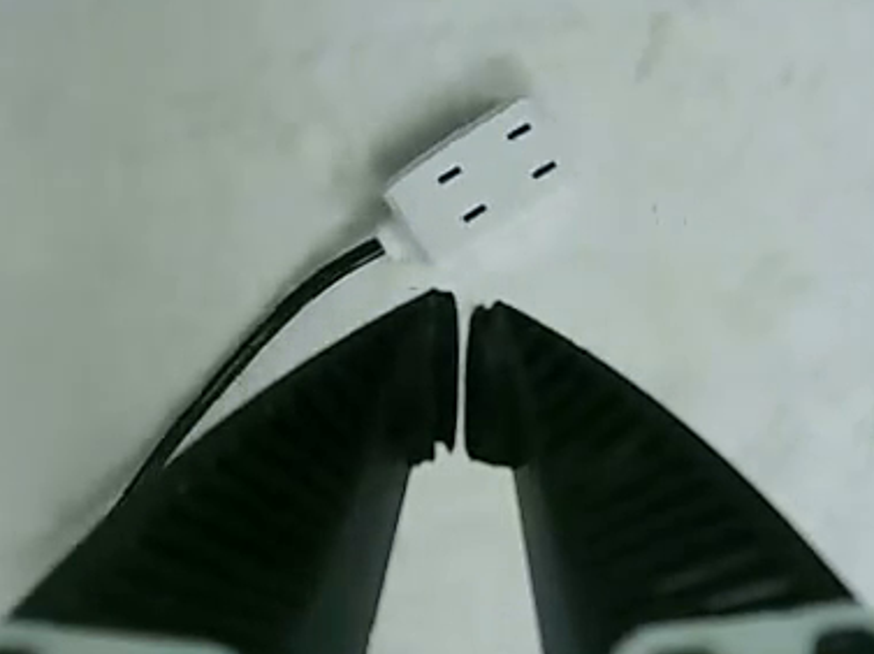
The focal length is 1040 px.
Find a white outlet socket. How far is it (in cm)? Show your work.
Location: (481, 191)
Edges: (403, 230), (547, 128)
Size in the image = sqrt((547 - 403)**2 + (230 - 128)**2) = 176 px
Physical size ~ 4.8 cm
Distance = focal length * physical size / size in the image = 1040 * 4.8 / 176 = 28.4 cm
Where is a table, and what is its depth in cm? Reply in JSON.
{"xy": [870, 105], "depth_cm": 29.3}
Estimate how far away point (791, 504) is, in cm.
29.1
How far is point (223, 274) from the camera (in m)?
0.284
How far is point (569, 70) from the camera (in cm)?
28.9
